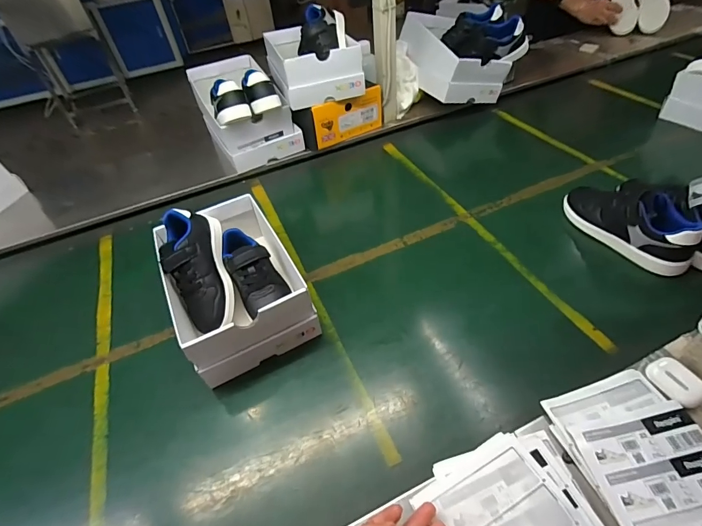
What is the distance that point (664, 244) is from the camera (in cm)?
58.9

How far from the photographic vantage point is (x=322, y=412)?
0.51 metres

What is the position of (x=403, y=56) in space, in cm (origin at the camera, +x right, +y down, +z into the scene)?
(14.6, -57.7, 105.6)

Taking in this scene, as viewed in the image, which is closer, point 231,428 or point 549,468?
point 549,468

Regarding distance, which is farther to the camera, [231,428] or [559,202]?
[559,202]

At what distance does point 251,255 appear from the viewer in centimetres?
62.5

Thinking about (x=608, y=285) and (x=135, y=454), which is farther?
(x=608, y=285)

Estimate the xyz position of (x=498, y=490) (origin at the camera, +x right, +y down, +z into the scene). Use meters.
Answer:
(0.157, 0.242, 0.400)

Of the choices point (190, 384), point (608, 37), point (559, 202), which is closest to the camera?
point (190, 384)

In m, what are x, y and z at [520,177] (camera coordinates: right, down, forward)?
(0.494, -0.249, 1.099)

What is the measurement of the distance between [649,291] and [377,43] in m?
0.77

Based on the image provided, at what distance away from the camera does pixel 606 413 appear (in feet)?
1.47

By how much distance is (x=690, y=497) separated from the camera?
381 mm

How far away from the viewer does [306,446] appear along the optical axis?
48.3cm

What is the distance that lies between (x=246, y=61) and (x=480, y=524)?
3.759 feet

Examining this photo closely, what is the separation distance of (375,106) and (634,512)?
2.999 feet

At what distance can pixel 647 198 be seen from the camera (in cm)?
60.3

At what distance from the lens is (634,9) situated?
50.09 inches

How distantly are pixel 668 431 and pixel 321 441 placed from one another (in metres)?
0.40

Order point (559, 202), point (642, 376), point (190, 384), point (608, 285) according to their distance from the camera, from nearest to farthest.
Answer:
point (642, 376) < point (190, 384) < point (608, 285) < point (559, 202)

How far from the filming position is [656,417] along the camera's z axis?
43.1cm

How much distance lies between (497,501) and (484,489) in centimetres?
1.5

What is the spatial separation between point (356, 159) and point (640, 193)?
2.071 feet
